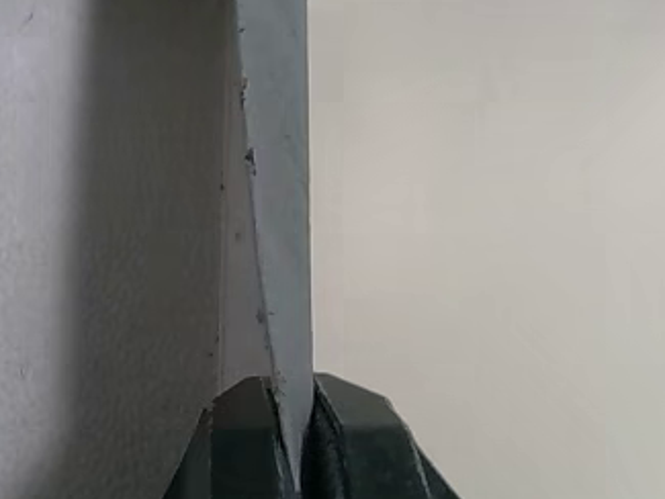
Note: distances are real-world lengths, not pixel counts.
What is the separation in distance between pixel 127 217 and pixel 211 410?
51 mm

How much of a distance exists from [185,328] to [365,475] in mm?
46

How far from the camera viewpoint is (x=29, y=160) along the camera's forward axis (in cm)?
11.8

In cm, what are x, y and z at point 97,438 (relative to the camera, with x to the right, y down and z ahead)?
(-3.0, 2.4, 9.7)

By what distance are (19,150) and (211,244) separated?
0.108 ft

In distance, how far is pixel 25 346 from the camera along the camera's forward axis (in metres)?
0.10

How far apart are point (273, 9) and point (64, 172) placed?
44mm

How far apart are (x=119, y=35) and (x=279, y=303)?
0.225 feet

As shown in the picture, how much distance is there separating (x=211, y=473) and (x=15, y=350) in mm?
42

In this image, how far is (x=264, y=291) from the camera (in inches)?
3.39

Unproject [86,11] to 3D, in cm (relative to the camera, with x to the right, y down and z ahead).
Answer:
(-4.0, -3.9, 13.2)

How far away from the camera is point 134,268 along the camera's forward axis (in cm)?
11.0

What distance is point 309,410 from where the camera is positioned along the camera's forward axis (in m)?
0.08

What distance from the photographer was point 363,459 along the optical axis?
0.236ft

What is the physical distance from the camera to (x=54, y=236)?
4.28 inches

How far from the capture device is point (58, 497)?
9.2cm

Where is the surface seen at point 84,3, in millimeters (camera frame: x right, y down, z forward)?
(-41, -41, 133)

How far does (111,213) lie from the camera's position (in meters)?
0.12
